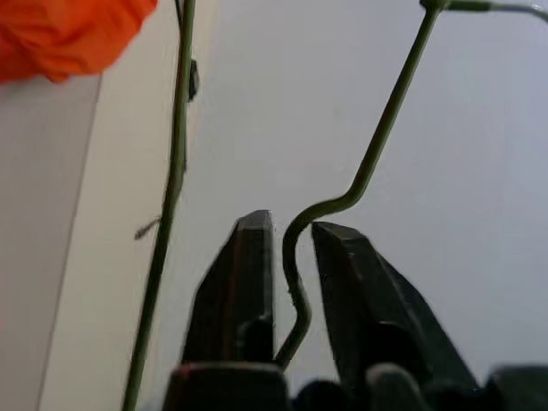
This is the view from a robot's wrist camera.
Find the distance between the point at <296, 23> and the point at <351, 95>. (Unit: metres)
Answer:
About 0.159m.
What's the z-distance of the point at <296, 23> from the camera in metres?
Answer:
About 0.617m.
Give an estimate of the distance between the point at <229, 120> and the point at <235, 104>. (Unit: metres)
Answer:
About 0.029m.
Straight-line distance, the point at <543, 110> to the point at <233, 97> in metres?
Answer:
About 0.533m.
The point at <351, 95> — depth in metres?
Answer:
About 0.620m.
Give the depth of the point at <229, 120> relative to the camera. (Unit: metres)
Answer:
About 0.626m.
